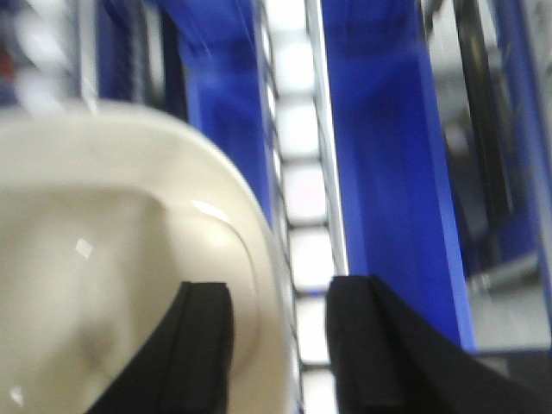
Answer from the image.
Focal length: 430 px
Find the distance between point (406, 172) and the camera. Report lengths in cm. 72.7
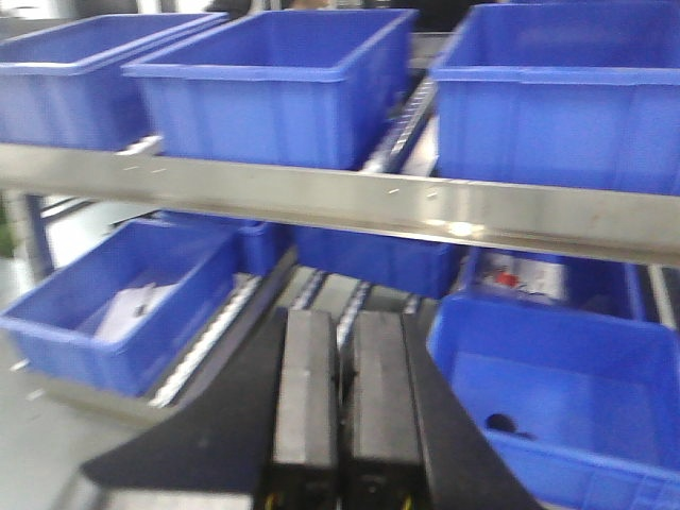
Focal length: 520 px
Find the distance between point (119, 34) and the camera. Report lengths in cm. 129.5
